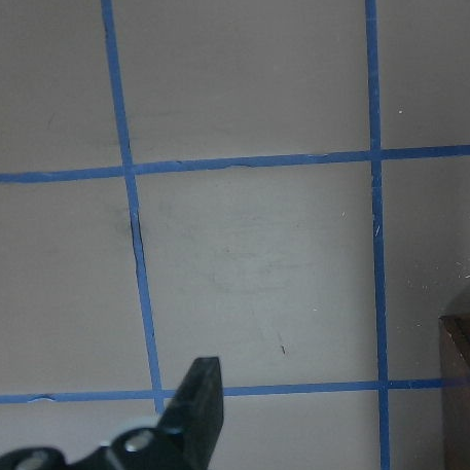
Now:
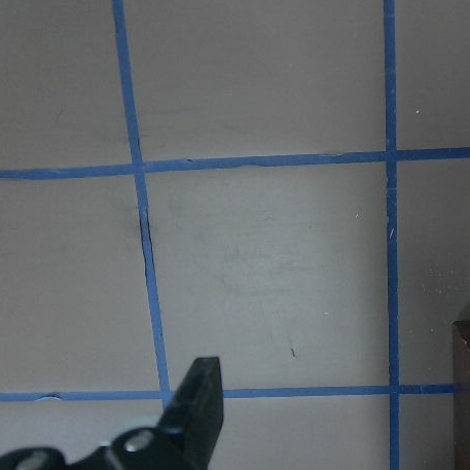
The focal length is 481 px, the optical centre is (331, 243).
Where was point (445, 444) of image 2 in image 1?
[435, 438]
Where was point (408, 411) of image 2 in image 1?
[398, 406]
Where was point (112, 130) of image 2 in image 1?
[103, 133]
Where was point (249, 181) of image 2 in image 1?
[237, 181]
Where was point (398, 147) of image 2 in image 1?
[382, 146]
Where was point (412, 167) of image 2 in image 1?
[396, 165]
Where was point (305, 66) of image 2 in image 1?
[291, 69]
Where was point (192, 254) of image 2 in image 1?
[183, 254]
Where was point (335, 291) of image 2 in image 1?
[324, 288]
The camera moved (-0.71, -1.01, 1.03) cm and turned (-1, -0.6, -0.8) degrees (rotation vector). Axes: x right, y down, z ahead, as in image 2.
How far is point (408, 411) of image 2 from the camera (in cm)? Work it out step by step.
Match in image 1: (398, 406)
Lens distortion: small
Corrected for the turn = (398, 406) rotated by (1, 0.6, 0.8) degrees = (401, 398)
Shift in y = 398 − 411 = -13 px
Pixels from centre = 398 − 243 = 155 px
Depth = (focal length × move down − pixels from centre × move ahead) / shift = (481 × (-1.01) − 155 × 1.03) / (-13) = (-485.81 − 159.65) / (-13) = -645.46 / (-13) = 49.7 cm
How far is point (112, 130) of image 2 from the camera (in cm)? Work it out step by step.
Match in image 1: (103, 133)
Lens distortion: small
Corrected for the turn = (103, 133) rotated by (1, 0.6, 0.8) degrees = (110, 122)
Shift in y = 122 − 130 = -8 px, too small to triangulate
Depth by eye ≈ 44.7 cm
